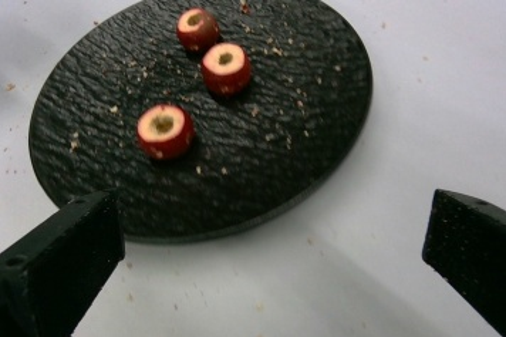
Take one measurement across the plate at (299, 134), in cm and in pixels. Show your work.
True size ≈ 19.6 cm
Edges: (31, 121), (363, 121)
Apparent size = 363 − 31 = 332 px
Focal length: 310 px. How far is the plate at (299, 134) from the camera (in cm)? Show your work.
Depth = focal length × true size / apparent size = 310 × 19.6 / 332 = 18.3 cm
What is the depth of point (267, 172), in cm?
15.7
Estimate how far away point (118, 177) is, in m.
0.172
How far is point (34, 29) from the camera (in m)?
0.289
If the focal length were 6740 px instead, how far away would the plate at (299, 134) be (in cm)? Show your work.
Depth = focal length × true size / apparent size = 6740 × 19.6 / 332 = 397.9 cm
